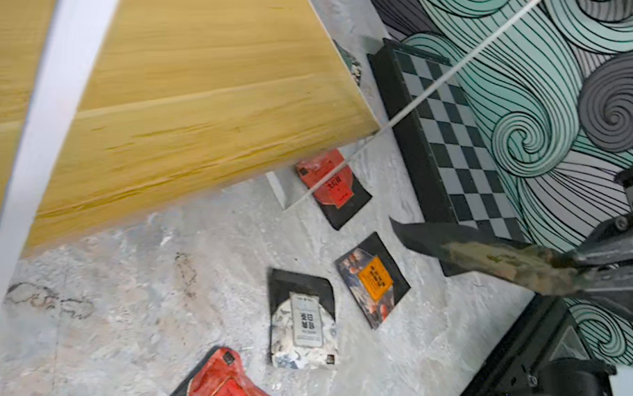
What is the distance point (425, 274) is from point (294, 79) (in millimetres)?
348

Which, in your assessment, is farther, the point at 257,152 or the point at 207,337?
the point at 207,337

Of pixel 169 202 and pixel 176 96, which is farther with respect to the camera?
pixel 176 96

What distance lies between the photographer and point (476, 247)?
20.0 cm

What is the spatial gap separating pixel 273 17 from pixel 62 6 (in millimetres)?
303

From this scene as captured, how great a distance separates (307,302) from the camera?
1.583 feet

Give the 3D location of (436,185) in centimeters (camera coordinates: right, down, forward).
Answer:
(17.2, -1.8, 65.0)

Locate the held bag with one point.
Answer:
(480, 255)

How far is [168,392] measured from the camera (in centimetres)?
38.6

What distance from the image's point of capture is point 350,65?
0.703 meters

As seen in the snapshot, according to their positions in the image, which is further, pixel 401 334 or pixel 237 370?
pixel 401 334

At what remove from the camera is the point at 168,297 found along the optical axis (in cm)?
41.4

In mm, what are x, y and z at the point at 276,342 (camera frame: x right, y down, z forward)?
(-34, 122, 447)

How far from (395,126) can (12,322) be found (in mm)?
512

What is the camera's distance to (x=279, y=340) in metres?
0.449

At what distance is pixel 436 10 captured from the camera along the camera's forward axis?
0.828 metres

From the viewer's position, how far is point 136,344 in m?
0.387

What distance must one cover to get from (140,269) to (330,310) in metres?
0.191
